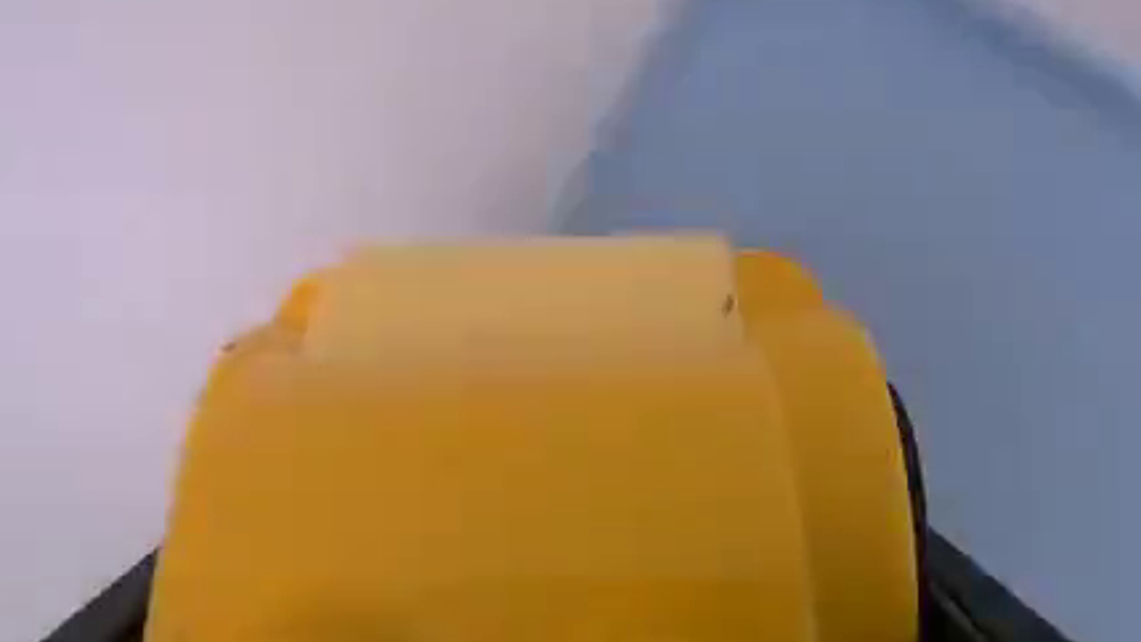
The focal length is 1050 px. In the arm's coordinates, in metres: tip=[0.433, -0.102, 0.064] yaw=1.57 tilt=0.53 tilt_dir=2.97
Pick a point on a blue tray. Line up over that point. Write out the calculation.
Blue tray: at (1078, 330)
Where the gripper would land: (557, 587)
Error right in the image ≈ 0.113 m
Error up in the image ≈ 0.016 m
Image right, in the arm's axes = (cos(yaw), sin(yaw)) = (cos(1.57), sin(1.57)) = (0.001, 1.000)
Image up, in the arm's axes = (-sin(yaw), cos(yaw)) = (-1.000, 0.001)
Move = error right · image right + error up · image up = 0.113 · (0.001, 1.000) + 0.016 · (-1.000, 0.001) = (-0.016, 0.113) m
Target = tip + move = (0.433, -0.102) + (-0.016, 0.113) = (0.417, 0.011) m
Distance to move = √((-0.016)² + 0.113²) = 0.114 m
Lined up to begin with (within 0.02 m)? 0.114 ≥ 0.02, so no
